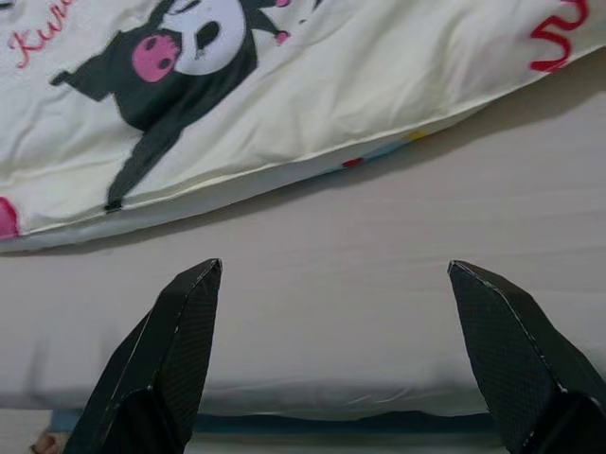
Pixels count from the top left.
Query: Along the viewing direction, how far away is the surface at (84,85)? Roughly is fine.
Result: Roughly 33 cm.
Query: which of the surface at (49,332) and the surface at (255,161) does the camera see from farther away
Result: I think the surface at (49,332).
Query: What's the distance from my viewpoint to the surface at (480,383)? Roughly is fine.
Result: I'd estimate 9 cm.
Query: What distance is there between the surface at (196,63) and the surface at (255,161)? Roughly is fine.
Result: I'd say 10 cm.
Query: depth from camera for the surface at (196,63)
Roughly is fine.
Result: I'd estimate 29 cm.
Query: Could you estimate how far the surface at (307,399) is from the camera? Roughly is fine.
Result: Looks like 25 cm.
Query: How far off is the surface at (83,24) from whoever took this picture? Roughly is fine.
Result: It's roughly 38 cm from the lens.
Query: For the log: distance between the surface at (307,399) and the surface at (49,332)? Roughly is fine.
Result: My estimate is 23 cm.
